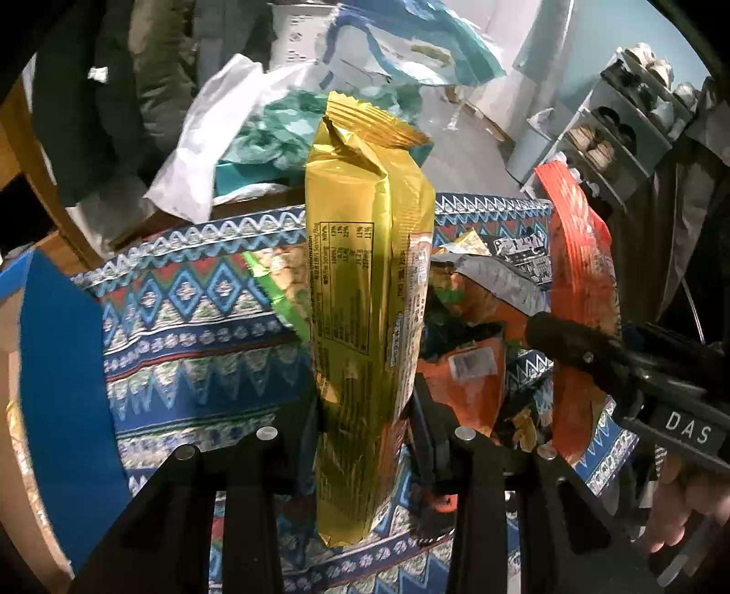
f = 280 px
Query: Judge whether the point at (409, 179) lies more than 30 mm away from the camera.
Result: Yes.
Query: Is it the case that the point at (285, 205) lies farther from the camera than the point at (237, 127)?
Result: Yes.
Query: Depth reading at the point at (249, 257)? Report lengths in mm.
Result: Around 189 mm.
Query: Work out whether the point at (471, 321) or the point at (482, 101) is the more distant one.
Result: The point at (482, 101).
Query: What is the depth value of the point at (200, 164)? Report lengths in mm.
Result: Around 279 mm.
